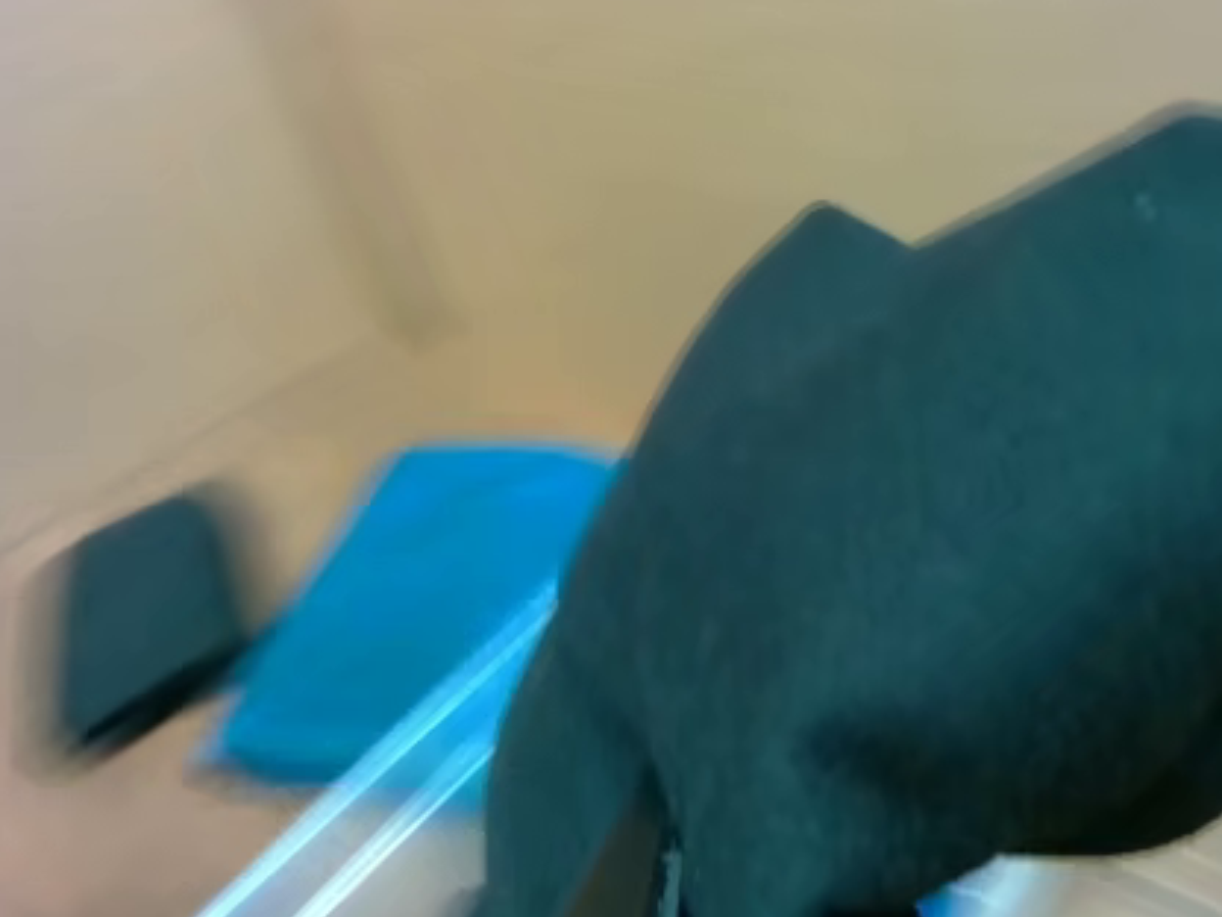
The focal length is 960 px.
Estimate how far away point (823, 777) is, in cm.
6.7
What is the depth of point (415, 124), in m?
0.882
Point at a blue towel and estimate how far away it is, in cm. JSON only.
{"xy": [462, 533], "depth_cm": 69.1}
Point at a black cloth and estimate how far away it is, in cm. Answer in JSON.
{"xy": [1044, 568], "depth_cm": 7.0}
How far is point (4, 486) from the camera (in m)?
0.809
